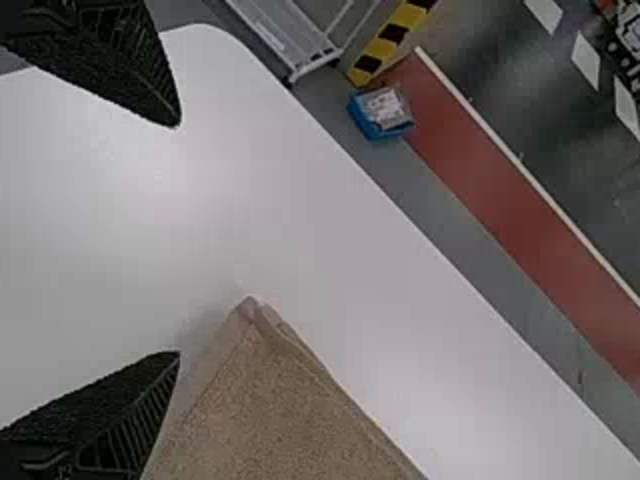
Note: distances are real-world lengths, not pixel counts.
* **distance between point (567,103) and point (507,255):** 303cm.
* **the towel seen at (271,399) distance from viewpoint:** 29cm.
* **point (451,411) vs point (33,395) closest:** Point (33,395).
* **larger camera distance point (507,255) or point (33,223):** Point (507,255).
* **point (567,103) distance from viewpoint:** 424cm.
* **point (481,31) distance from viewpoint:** 368cm.
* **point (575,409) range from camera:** 46cm.
